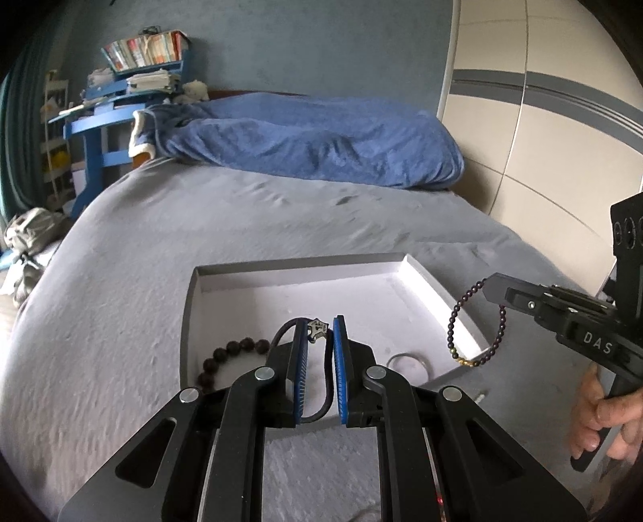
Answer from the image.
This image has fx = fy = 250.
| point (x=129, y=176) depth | 19.8 in |
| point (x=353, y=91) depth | 56.0 in |
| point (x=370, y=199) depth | 27.0 in |
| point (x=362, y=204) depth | 25.2 in |
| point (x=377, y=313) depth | 11.4 in |
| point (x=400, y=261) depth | 13.9 in |
